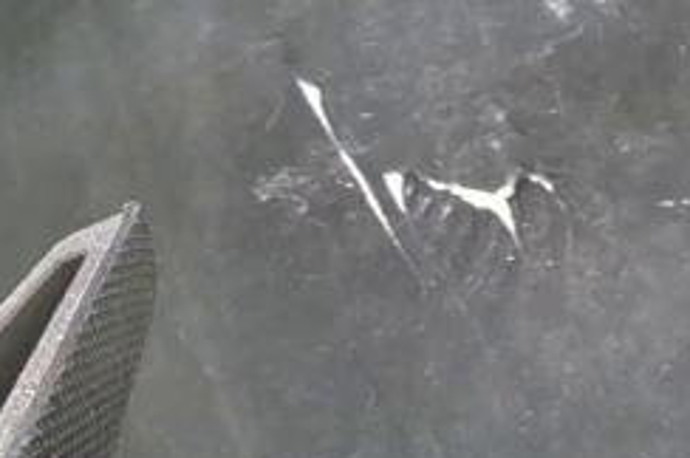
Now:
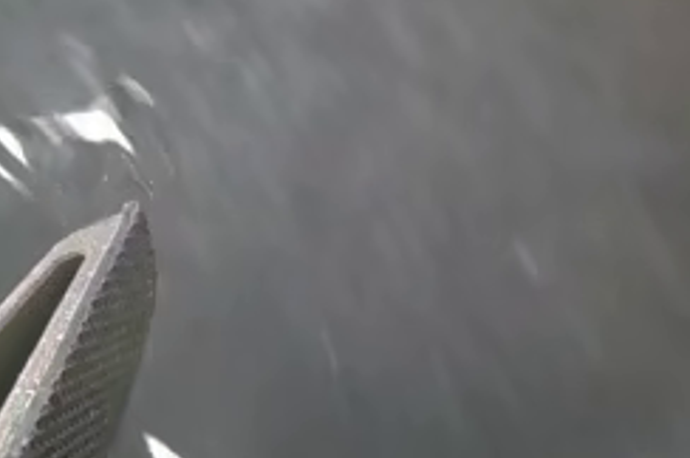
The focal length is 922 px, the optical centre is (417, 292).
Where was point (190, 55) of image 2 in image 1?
[613, 166]
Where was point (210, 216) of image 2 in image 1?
[580, 346]
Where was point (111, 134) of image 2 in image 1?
[502, 217]
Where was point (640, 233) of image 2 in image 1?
out of view
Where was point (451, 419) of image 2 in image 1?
out of view
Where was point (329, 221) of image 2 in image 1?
out of view
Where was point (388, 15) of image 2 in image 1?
out of view
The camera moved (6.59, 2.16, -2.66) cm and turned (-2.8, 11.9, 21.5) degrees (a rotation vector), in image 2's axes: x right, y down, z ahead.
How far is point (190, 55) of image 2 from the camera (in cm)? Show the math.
Match in image 1: (613, 166)
Lens distortion: small
Without the rotation = (613, 166) rotated by (2.8, -11.9, -21.5) degrees = (357, 96)
Shift in x = 357 - 190 = 167 px
Pixels from centre = 357 - 417 = -60 px
Depth = (focal length * move right - pixels from centre * move ahead) / shift = (922 * 6.59 - (-60) * (-2.66)) / 167 = (6075.98 - 159.6) / 167 = 5916.38 / 167 = 35.4 cm
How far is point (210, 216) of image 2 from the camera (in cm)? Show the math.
Match in image 1: (580, 346)
Lens distortion: small
Without the rotation = (580, 346) rotated by (2.8, -11.9, -21.5) degrees = (391, 274)
Shift in x = 391 - 210 = 181 px
Pixels from centre = 391 - 417 = -26 px
Depth = (focal length * move right - pixels from centre * move ahead) / shift = (922 * 6.59 - (-26) * (-2.66)) / 181 = (6075.98 - 69.16) / 181 = 6006.82 / 181 = 33.2 cm
